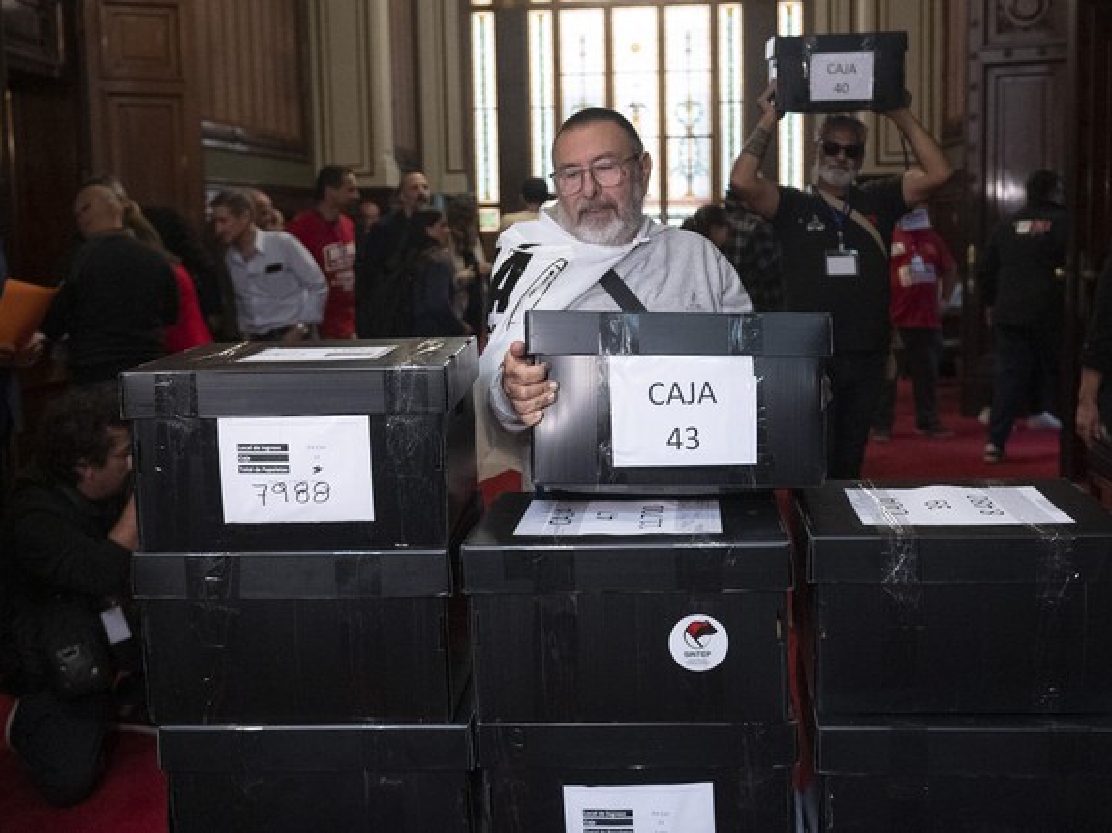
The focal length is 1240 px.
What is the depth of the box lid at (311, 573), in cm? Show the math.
Opposite edges: (131, 576), (450, 574)
True size ≈ 38.3 cm
Apparent size = √((450 - 131)² + (576 - 574)²) = 319 px
Depth = focal length × true size / apparent size = 1240 × 38.3 / 319 = 148.9 cm
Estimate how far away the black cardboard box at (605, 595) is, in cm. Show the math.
Opposite edges: (462, 591), (791, 591)
True size ≈ 38.4 cm
Apparent size = 791 - 462 = 329 px
Depth = focal length × true size / apparent size = 1240 × 38.4 / 329 = 144.7 cm
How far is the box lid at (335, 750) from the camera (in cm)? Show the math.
Opposite edges: (158, 748), (472, 748)
True size ≈ 38.0 cm
Apparent size = 472 - 158 = 314 px
Depth = focal length × true size / apparent size = 1240 × 38.0 / 314 = 150.1 cm
